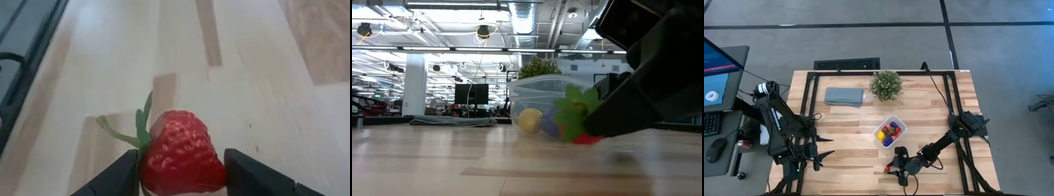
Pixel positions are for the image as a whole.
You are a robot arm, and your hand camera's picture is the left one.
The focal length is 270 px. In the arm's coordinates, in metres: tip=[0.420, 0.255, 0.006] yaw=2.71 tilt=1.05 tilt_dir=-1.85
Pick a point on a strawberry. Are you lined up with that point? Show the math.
Strawberry: at (180, 154)
Going straight down, the gripper lands at: (182, 159)
Gap right in the image ≈ 0.000 m
Gap up in the image ≈ -0.004 m
Image right, in the arm's axes = (cos(yaw), sin(yaw)) = (cos(2.71), sin(2.71)) = (-0.908, 0.418)
Image up, in the arm's axes = (-sin(yaw), cos(yaw)) = (-0.418, -0.908)
Move = gap right * image right + gap up * image up = 0.000 * (-0.908, 0.418) + (-0.004) * (-0.418, -0.908) = (0.002, 0.004) m
Target = tip + move = (0.420, 0.255) + (0.002, 0.004) = (0.422, 0.259) m
Distance to move = sqrt(0.002^2 + 0.004^2) = 0.004 m
Lined up (within 0.02 m)? 0.004 < 0.02, so yes
